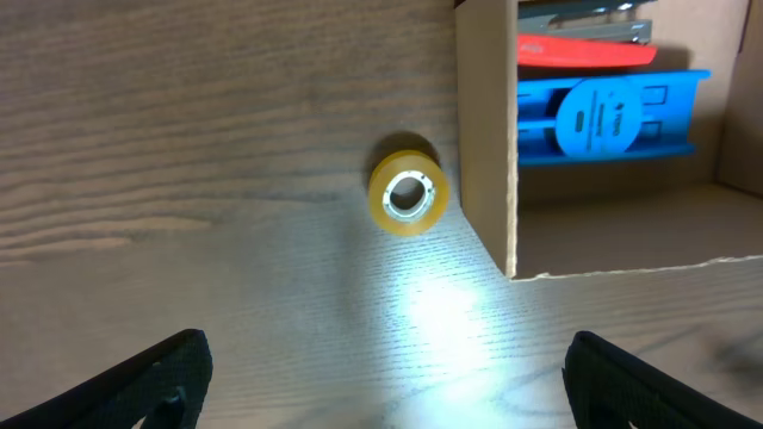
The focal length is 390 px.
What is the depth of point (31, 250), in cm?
27.7
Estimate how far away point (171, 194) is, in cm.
26.8
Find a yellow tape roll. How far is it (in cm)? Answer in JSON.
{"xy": [407, 165], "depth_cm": 25.0}
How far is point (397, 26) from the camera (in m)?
0.238
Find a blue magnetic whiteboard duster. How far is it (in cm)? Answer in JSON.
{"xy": [594, 119], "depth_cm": 23.6}
